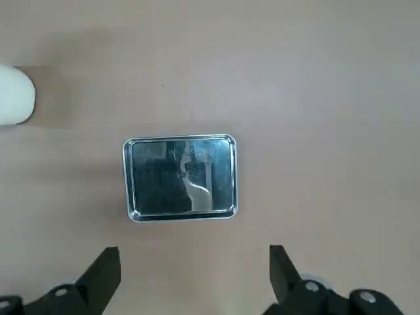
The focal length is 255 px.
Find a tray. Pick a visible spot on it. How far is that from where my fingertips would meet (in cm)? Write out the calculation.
Where the fingertips would meet: pixel (196, 247), depth ≈ 15.6 cm
Tray: pixel (181, 178), depth ≈ 61.4 cm
Ahead = object depth − fingertip depth = 61.4 − 15.6 = 45.8 cm
Right of the fingertips ≈ -6.2 cm
Down from the fingertips ≈ -0.7 cm
Distance = √(ahead² + right² + down²) = √(45.8² + (-6.2)² + (-0.7)²) = 46.2 cm
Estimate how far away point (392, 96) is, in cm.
60.7
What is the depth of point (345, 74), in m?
0.598
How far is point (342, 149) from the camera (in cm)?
62.1
